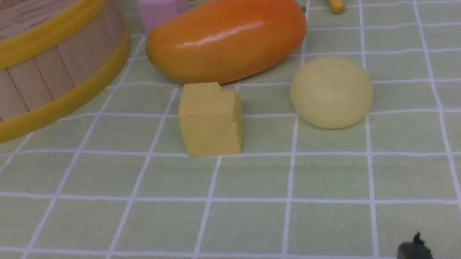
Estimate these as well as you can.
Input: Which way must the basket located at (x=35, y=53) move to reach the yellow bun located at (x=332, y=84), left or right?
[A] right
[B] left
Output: [A]
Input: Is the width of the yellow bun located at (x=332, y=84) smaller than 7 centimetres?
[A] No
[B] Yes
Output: [B]
